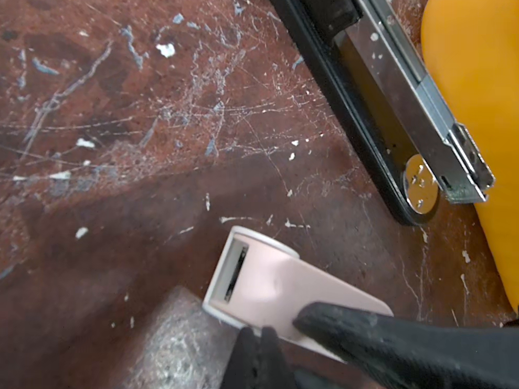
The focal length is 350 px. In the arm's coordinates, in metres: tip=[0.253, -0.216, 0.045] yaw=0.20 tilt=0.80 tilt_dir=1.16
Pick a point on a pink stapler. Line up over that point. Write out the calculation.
Pink stapler: at (262, 285)
Where the gripper would land: (200, 314)
Error right in the image ~ 0.008 m
Error up in the image ~ 0.013 m
Image right, in the arm's axes = (cos(yaw), sin(yaw)) = (cos(0.20), sin(0.20)) = (0.980, 0.199)
Image up, in the arm's axes = (-sin(yaw), cos(yaw)) = (-0.199, 0.980)
Move = error right * image right + error up * image up = 0.008 * (0.980, 0.199) + 0.013 * (-0.199, 0.980) = (0.005, 0.014) m
Goal = tip + move = (0.253, -0.216) + (0.005, 0.014) = (0.258, -0.202) m
Length of the move = sqrt(0.005**2 + 0.014**2) = 0.015 m
Already lined up (within 0.02 m)? 0.015 < 0.02, so yes
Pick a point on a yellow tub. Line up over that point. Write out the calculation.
Yellow tub: at (493, 94)
Where the gripper would land: (200, 314)
Error right in the image ~ 0.135 m
Error up in the image ~ 0.086 m
Image right, in the arm's axes = (cos(yaw), sin(yaw)) = (cos(0.20), sin(0.20)) = (0.980, 0.199)
Image up, in the arm's axes = (-sin(yaw), cos(yaw)) = (-0.199, 0.980)
Move = error right * image right + error up * image up = 0.135 * (0.980, 0.199) + 0.086 * (-0.199, 0.980) = (0.115, 0.111) m
Goal = tip + move = (0.253, -0.216) + (0.115, 0.111) = (0.368, -0.105) m
Length of the move = sqrt(0.115**2 + 0.111**2) = 0.160 m
Already lined up (within 0.02 m)? 0.160 >= 0.02, so no
